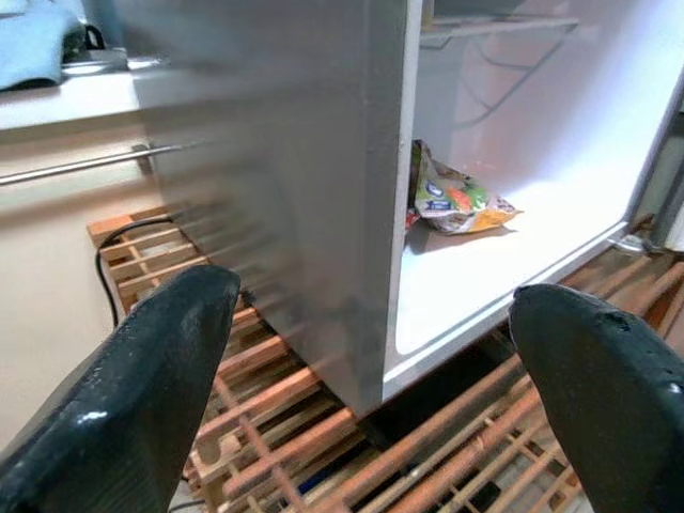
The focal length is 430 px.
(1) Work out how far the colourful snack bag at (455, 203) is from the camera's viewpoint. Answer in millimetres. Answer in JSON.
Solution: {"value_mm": 434}
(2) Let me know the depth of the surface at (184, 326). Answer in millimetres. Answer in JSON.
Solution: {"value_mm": 71}
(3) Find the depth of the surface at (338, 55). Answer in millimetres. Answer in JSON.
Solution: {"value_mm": 197}
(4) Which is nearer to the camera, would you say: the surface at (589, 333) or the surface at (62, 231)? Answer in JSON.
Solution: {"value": "surface at (589, 333)"}
